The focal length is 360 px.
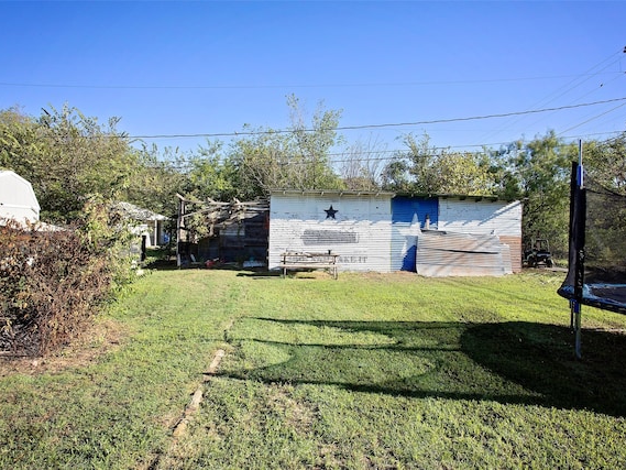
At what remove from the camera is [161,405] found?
3.14m

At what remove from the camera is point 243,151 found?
21.6 meters

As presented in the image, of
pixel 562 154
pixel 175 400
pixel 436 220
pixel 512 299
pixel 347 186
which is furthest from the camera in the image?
pixel 347 186

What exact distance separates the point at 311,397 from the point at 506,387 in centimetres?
193

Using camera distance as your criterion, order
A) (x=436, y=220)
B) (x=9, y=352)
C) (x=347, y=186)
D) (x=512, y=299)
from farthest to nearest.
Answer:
(x=347, y=186) → (x=436, y=220) → (x=512, y=299) → (x=9, y=352)

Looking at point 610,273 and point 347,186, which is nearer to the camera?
point 610,273

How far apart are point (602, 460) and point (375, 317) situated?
399 cm

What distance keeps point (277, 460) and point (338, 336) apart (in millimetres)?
2791

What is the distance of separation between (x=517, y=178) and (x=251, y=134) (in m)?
15.1

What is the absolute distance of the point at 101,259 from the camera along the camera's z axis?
4.77 metres

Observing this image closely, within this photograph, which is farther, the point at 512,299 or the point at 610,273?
the point at 512,299

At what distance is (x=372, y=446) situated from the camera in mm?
2586

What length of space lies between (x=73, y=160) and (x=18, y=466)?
1382cm

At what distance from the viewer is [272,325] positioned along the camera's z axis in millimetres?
5756

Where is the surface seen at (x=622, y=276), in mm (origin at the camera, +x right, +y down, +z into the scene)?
(4828, 652, 5527)

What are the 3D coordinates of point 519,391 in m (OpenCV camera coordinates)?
(2.00, 1.51, 3.45)

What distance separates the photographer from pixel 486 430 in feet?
9.11

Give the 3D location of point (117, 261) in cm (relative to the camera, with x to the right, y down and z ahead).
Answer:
(-264, 36, 498)

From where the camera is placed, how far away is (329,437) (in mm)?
2703

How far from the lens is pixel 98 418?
2927 millimetres

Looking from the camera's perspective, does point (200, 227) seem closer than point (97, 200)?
No

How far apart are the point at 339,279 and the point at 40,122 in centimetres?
1381

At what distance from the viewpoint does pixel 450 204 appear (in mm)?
13384
